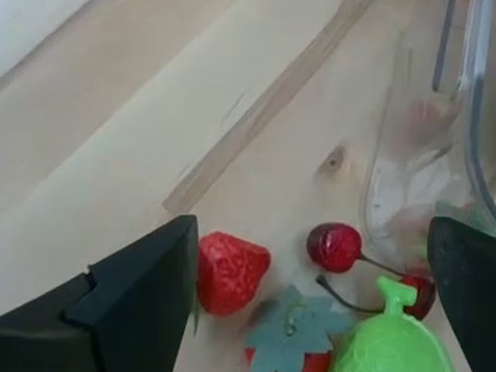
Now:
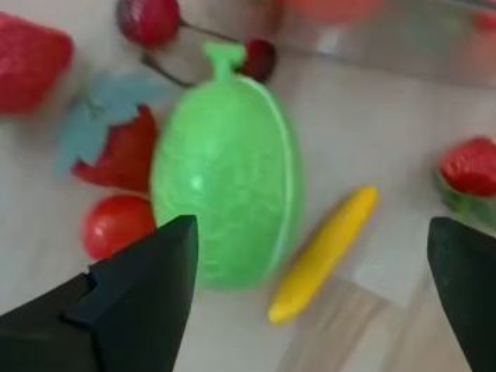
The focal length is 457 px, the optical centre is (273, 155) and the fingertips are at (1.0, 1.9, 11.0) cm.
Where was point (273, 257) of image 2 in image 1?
out of view
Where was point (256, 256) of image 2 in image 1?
out of view
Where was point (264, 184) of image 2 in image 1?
out of view
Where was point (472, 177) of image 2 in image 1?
out of view
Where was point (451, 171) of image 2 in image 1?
out of view
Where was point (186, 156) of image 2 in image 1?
out of view
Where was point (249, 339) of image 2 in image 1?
out of view
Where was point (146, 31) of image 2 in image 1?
[333, 262]
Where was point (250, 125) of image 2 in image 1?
[416, 365]
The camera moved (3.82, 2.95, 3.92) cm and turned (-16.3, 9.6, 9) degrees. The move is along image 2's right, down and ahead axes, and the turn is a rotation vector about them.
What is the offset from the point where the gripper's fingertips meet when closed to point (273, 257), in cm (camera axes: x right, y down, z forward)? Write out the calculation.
Same point in image 1: out of view, so can't triangulate
Depth ≈ 14.2 cm
Right of the camera = (x − centre x) × depth / focal length = (273 − 273) × 14.2 / 457 = 0.0 cm
Down from the camera = (y − centre y) × depth / focal length = (257 − 155) × 14.2 / 457 = 3.2 cm
From the fingertips = (right, down, depth) − fingertips = (0.0, 3.2, 14.2) − (1.0, 1.9, 11.0) = (-1.0, 1.3, 3.2) cm
Would the fingertips close on that exact spot? no
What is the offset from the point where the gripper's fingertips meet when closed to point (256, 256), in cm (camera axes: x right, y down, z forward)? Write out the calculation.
Same point in image 1: out of view, so can't triangulate
Depth ≈ 14.0 cm
Right of the camera = (x − centre x) × depth / focal length = (256 − 273) × 14.0 / 457 = -0.5 cm
Down from the camera = (y − centre y) × depth / focal length = (256 − 155) × 14.0 / 457 = 3.1 cm
From the fingertips = (right, down, depth) − fingertips = (-0.5, 3.1, 14.0) − (1.0, 1.9, 11.0) = (-1.5, 1.2, 3.0) cm
Would the fingertips close on that exact spot? no
